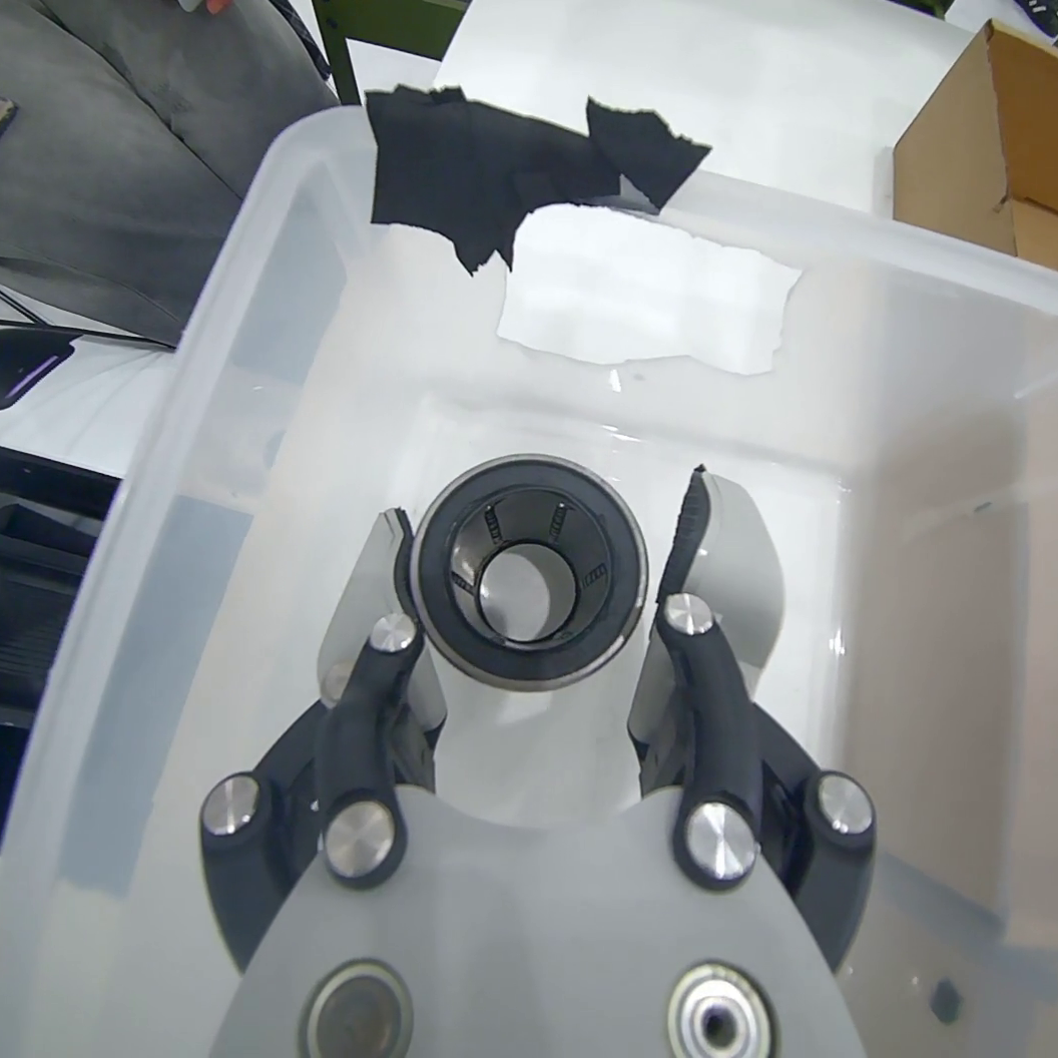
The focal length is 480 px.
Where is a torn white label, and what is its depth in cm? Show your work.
Location: (640, 290)
Endpoints: (515, 266), (780, 328)
Span in pixels = √((780 - 515)² + (328 - 266)²) = 272 px
Physical span ≈ 7.1 cm
Depth = focal length · physical span / span in pixels = 480 · 7.1 / 272 = 12.5 cm
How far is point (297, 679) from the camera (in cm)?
16.1
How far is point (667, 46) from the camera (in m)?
0.247
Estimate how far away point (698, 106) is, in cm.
23.8
